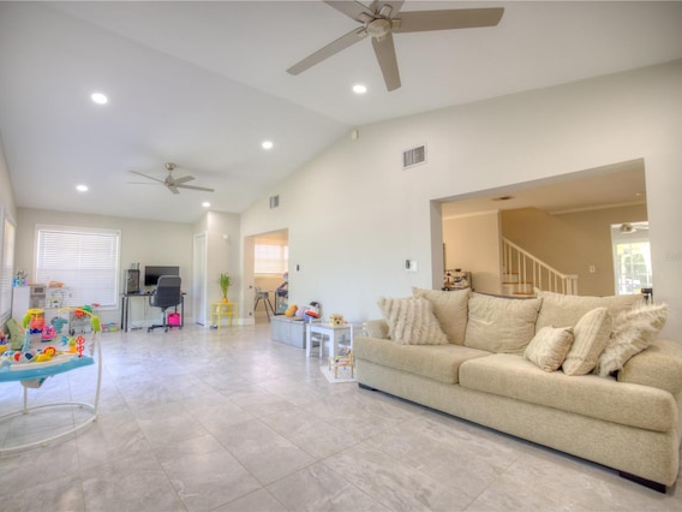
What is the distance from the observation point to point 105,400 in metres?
3.05

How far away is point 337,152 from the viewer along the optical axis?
17.6 ft

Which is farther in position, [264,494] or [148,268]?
[148,268]

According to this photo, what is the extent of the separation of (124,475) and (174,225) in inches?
273

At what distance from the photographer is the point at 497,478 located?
1973 mm

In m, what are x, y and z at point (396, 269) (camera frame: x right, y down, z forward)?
(0.70, 0.18, 4.48)

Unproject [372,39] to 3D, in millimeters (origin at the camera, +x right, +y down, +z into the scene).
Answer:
(206, -1433, 2312)

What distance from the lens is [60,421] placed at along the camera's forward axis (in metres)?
2.62

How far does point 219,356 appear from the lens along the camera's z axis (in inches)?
187

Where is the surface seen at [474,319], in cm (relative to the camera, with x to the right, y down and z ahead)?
(125, 59, 334)

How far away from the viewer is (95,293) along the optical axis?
694 centimetres

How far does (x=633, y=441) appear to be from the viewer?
1964 millimetres

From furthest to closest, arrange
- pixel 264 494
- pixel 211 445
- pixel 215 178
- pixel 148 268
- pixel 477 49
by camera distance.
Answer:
1. pixel 148 268
2. pixel 215 178
3. pixel 477 49
4. pixel 211 445
5. pixel 264 494

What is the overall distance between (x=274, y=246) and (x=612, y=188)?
7.44 metres

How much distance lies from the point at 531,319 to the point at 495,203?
359 centimetres

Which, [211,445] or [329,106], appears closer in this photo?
[211,445]

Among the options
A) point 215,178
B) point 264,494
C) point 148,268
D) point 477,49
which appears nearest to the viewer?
point 264,494

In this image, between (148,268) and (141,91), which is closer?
(141,91)

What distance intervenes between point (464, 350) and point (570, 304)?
35.2 inches

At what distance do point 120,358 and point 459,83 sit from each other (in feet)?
17.3

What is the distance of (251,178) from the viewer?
6.18 m

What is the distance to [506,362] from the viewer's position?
8.60 feet

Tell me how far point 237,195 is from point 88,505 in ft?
19.0
